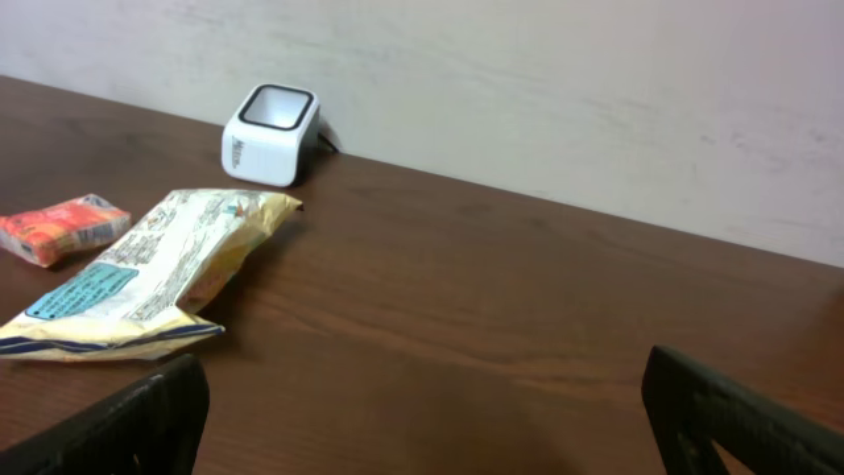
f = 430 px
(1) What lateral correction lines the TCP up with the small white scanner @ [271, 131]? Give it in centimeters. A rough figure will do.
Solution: 17 centimeters to the left
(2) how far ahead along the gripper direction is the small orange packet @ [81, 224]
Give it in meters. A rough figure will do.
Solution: 0.23 meters
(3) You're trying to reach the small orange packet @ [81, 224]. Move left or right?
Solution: Left
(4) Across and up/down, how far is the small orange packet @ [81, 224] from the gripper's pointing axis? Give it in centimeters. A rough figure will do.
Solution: 26 centimeters to the left, 6 centimeters down
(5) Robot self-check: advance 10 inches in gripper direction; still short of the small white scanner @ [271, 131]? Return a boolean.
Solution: True
